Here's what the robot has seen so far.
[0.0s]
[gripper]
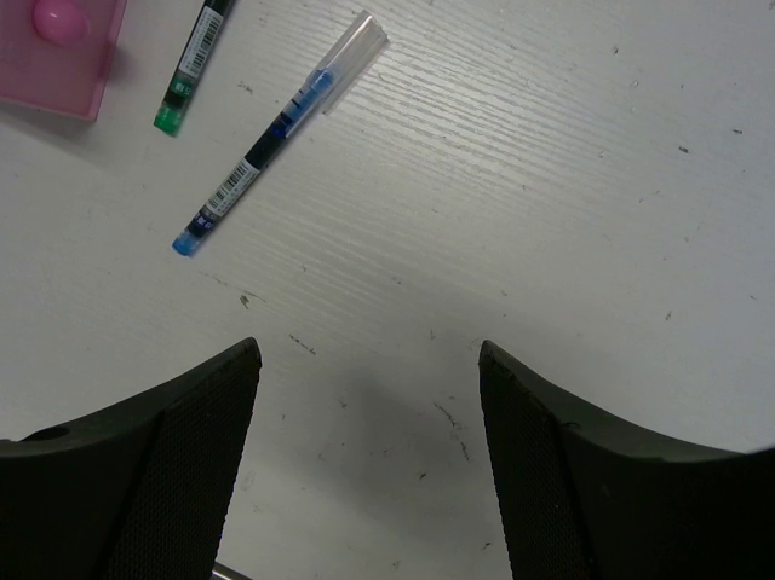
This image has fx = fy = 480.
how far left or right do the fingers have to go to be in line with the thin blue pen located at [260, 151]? Looks like 5.3 centimetres to the left.
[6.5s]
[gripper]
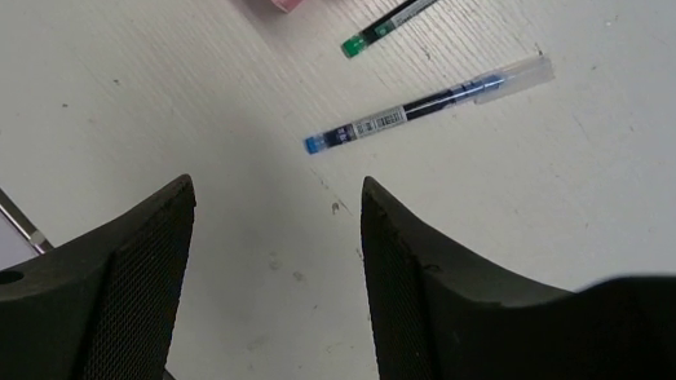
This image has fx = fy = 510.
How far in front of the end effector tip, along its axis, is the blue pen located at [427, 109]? Estimated 10.5 centimetres.
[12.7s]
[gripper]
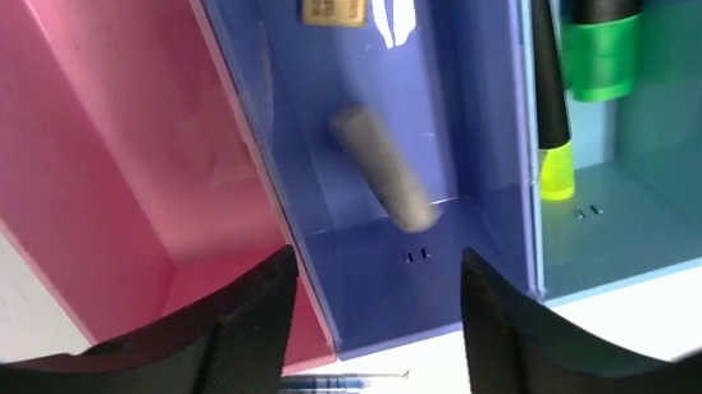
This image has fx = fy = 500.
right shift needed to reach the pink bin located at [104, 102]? Nope
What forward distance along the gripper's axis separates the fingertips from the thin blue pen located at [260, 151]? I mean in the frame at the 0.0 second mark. 10.7 centimetres more.
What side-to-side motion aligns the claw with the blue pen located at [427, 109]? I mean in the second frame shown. Around 7.7 centimetres to the right.
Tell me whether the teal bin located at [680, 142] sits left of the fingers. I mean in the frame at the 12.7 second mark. Nope
